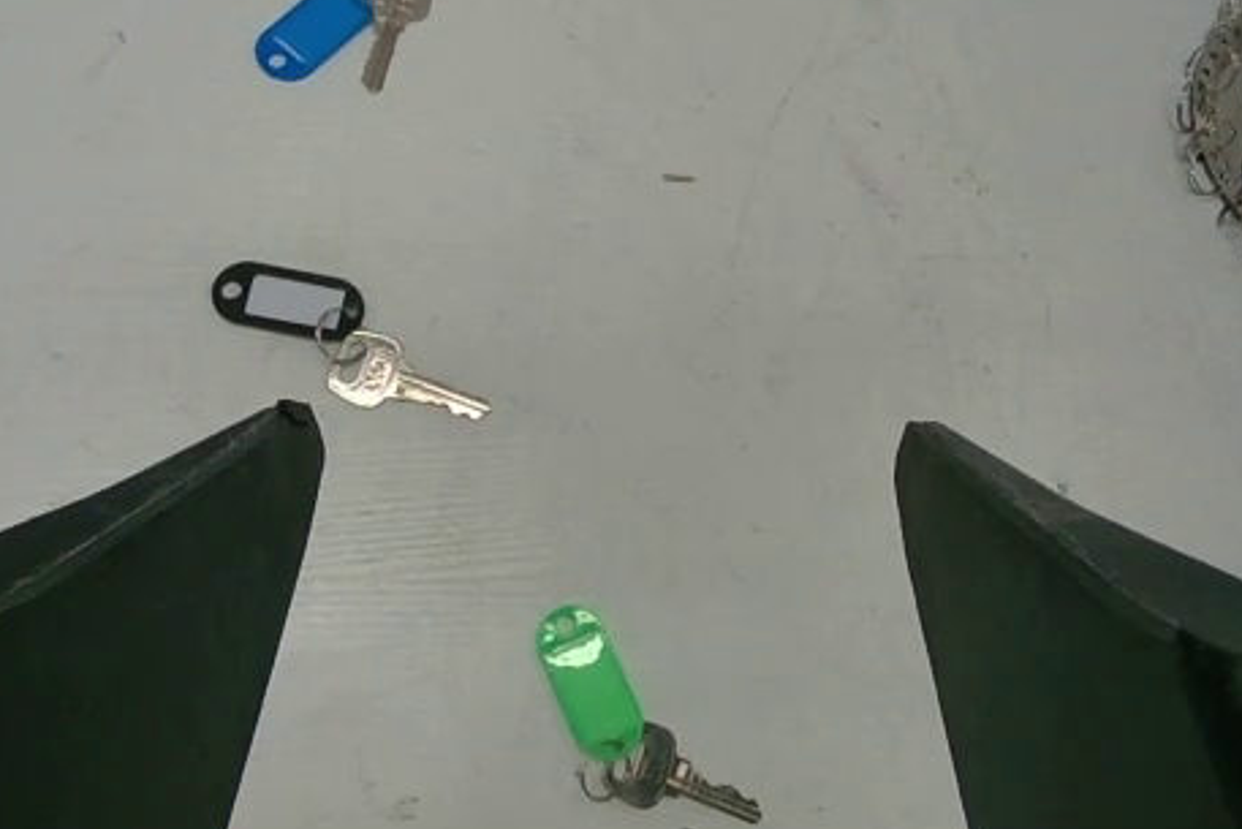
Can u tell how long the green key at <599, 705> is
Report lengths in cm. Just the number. 4.9
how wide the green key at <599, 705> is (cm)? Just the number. 2.2
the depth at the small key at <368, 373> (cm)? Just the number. 34.9
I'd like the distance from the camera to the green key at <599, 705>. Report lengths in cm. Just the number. 32.7
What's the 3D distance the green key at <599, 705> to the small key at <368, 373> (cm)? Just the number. 12.8
